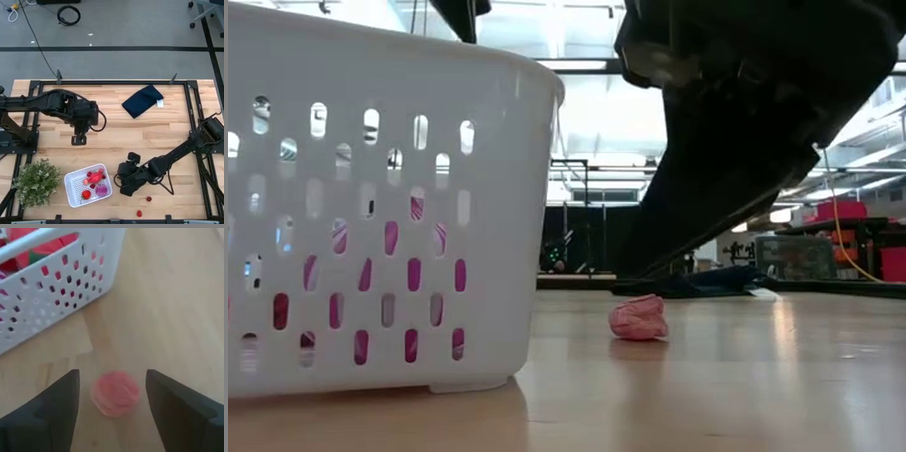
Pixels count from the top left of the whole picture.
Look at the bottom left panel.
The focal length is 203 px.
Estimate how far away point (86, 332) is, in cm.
15.4
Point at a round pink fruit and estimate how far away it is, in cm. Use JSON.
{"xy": [116, 393], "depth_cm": 13.7}
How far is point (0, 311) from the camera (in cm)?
10.8
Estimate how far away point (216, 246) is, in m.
0.179
